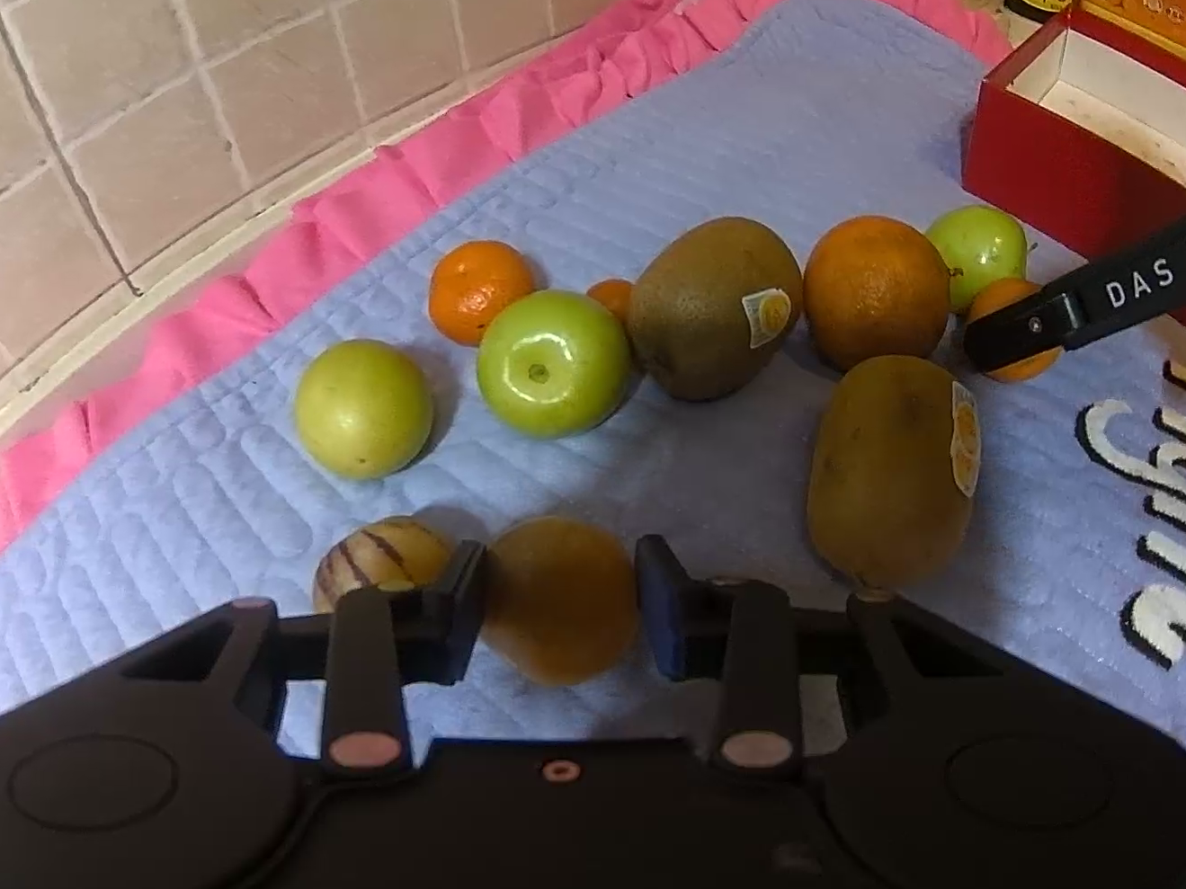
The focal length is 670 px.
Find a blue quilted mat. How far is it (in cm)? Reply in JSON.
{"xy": [648, 151], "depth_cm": 33.8}
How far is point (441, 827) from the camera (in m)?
0.05
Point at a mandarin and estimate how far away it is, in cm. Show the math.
Pixel: (481, 290)
Endpoints: (434, 326), (514, 248)
Size in pixels = √((514 - 434)² + (326 - 248)²) = 112 px
True size ≈ 4.2 cm
Distance from the camera = focal length × true size / size in pixels = 670 × 4.2 / 112 = 25.1 cm
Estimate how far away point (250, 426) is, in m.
0.24
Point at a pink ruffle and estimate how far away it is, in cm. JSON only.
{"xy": [342, 224], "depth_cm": 29.4}
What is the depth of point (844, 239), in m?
0.21
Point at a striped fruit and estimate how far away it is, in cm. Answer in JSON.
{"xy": [377, 557], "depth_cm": 16.1}
